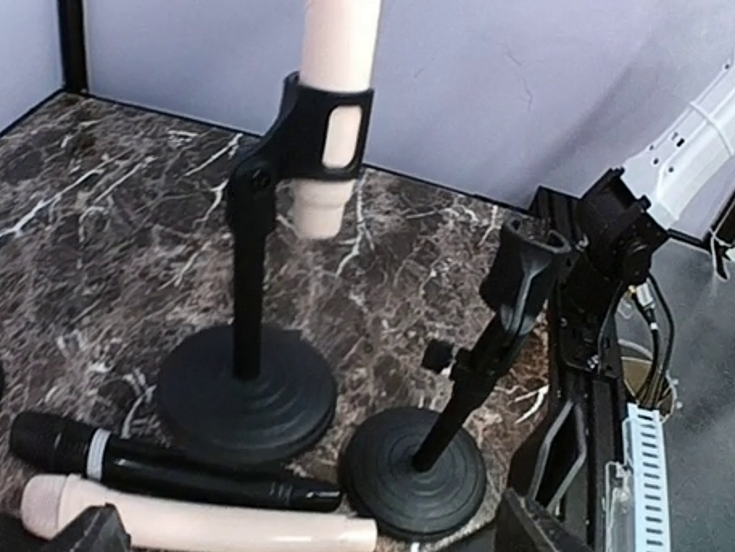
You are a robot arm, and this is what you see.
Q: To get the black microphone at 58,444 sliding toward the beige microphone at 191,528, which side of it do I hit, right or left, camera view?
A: left
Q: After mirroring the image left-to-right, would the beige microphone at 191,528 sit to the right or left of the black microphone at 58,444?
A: left
